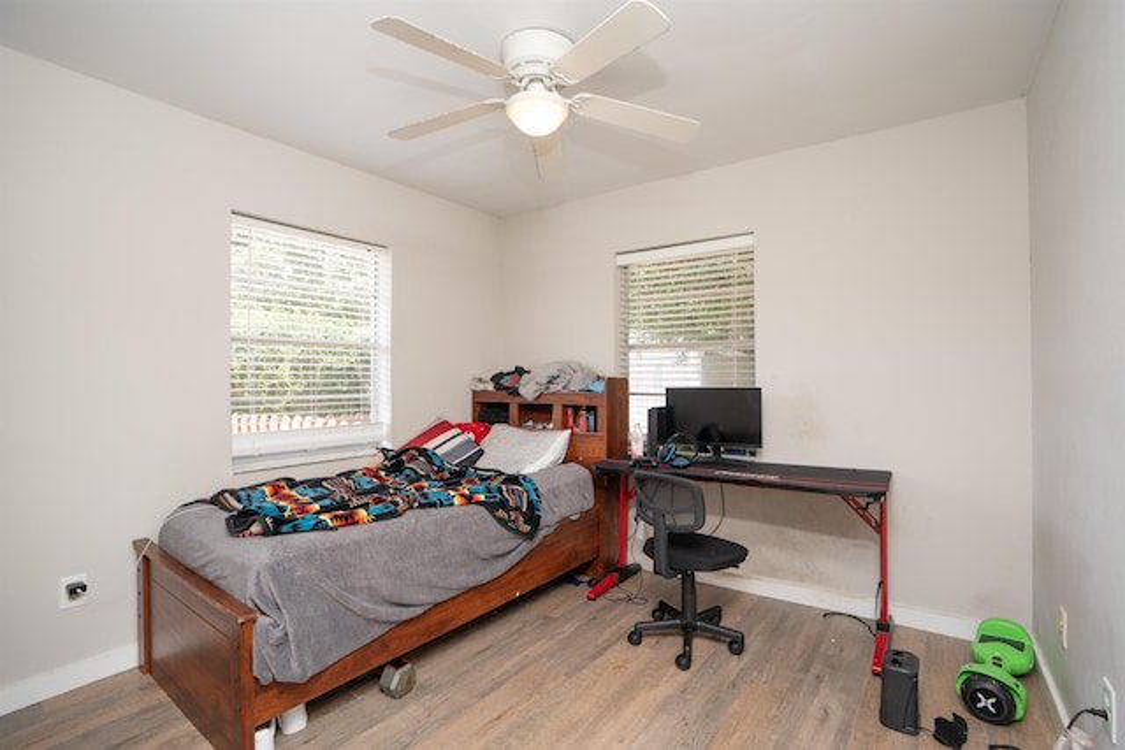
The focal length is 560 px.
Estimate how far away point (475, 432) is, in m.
3.818
